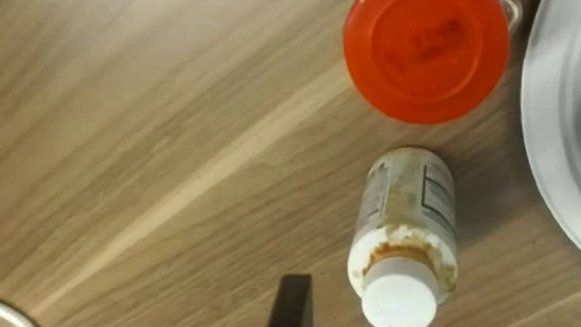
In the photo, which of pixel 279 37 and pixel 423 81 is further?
pixel 279 37

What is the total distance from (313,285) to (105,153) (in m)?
0.126

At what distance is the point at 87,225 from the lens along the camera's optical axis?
35.5 cm

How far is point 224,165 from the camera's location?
320 mm

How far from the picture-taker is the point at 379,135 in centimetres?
29.5

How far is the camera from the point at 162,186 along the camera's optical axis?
1.095 ft

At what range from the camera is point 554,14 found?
235mm

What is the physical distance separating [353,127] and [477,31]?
13.8cm

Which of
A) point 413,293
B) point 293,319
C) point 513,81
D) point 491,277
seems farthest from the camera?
point 491,277

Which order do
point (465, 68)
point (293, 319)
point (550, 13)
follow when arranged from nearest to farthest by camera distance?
1. point (293, 319)
2. point (465, 68)
3. point (550, 13)

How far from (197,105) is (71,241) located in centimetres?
11.7

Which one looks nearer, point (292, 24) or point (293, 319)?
point (293, 319)

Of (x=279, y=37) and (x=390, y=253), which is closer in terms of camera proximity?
(x=390, y=253)

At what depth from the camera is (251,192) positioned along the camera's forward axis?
0.323 metres

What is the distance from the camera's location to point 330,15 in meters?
0.277

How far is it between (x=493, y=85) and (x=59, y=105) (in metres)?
0.231

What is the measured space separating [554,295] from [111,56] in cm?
24.5

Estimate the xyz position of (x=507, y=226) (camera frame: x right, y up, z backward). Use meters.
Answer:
(0.105, -0.030, -0.298)

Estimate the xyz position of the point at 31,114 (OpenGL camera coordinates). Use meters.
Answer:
(-0.126, 0.023, -0.333)

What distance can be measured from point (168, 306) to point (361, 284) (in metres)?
0.166

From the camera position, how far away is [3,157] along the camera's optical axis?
1.142ft

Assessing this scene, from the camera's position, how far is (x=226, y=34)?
29.2 centimetres

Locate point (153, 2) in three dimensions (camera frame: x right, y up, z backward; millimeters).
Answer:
(-59, 70, -294)
